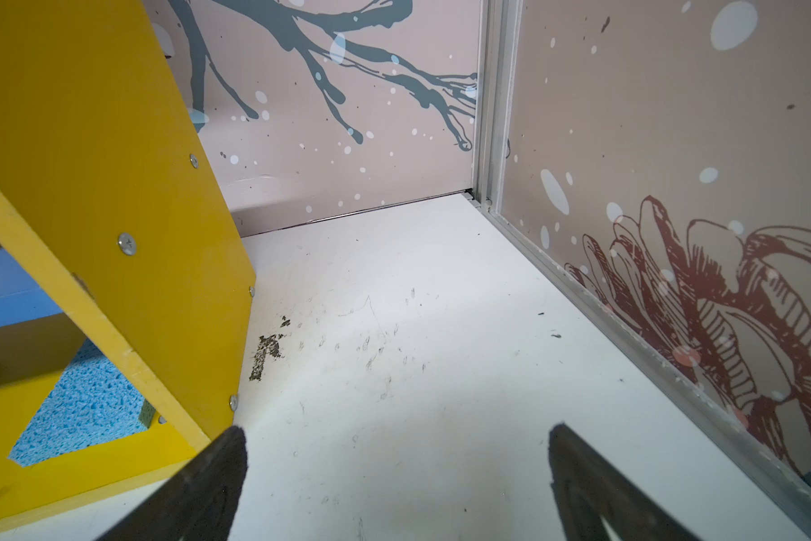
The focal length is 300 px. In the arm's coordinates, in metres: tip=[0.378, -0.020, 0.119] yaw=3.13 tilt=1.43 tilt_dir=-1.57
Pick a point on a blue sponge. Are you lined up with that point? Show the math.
Blue sponge: at (94, 410)
Spot straight below the gripper: below the image
Error right in the image ≈ -0.214 m
Error up in the image ≈ 0.072 m
Image right, in the arm's axes = (cos(yaw), sin(yaw)) = (cos(3.13), sin(3.13)) = (-1.000, 0.012)
Image up, in the arm's axes = (-sin(yaw), cos(yaw)) = (-0.012, -1.000)
Move = error right · image right + error up · image up = -0.214 · (-1.000, 0.012) + 0.072 · (-0.012, -1.000) = (0.213, -0.075) m
Target = tip + move = (0.378, -0.020) + (0.213, -0.075) = (0.591, -0.095) m
Distance to move = √(0.213² + (-0.075)²) = 0.226 m
Lined up (within 0.02 m)? 0.226 ≥ 0.02, so no
